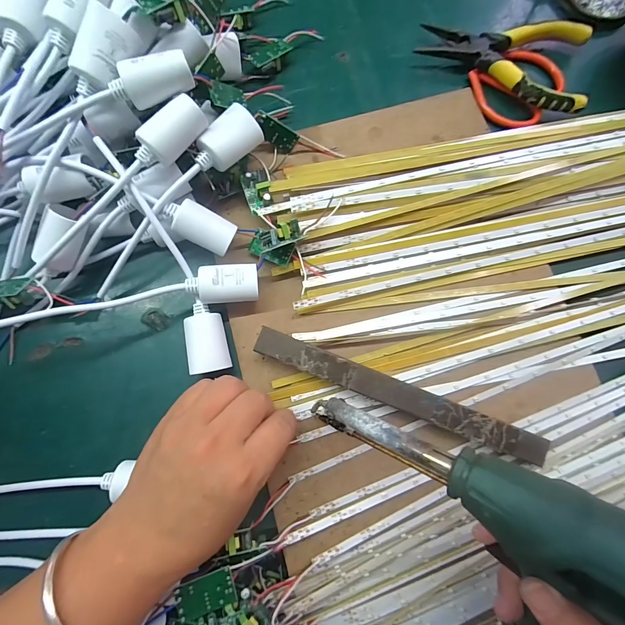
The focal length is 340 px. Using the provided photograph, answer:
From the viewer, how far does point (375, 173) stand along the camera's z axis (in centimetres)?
27.6

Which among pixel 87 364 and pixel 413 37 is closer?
pixel 87 364

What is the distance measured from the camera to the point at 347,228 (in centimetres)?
27.2

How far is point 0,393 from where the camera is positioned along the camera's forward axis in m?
0.268

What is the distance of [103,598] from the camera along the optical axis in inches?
6.68

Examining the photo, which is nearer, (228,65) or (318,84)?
(228,65)

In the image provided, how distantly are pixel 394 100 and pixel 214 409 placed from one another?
306 millimetres

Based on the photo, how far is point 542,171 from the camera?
27.3cm

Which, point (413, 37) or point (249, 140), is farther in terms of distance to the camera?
point (413, 37)

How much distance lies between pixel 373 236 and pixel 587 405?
0.678 ft

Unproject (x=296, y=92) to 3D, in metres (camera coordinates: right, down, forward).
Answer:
(-0.015, -0.205, 0.317)

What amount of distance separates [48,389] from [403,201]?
0.318 m

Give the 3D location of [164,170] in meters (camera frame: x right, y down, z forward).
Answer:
(-0.110, -0.106, 0.252)

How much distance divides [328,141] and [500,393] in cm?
25.3

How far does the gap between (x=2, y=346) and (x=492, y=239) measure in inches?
15.97

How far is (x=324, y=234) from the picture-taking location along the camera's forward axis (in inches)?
10.61

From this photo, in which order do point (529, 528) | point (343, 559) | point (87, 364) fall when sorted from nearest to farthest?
point (529, 528) < point (343, 559) < point (87, 364)

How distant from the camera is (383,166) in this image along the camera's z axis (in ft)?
0.915

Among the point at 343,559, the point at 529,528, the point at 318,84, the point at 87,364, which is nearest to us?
the point at 529,528

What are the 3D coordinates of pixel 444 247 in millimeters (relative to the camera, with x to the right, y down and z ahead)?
(108, -53, 277)

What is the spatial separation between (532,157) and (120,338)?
1.201 ft

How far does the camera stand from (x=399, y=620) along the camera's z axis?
0.231m

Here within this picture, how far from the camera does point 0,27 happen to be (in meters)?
0.226
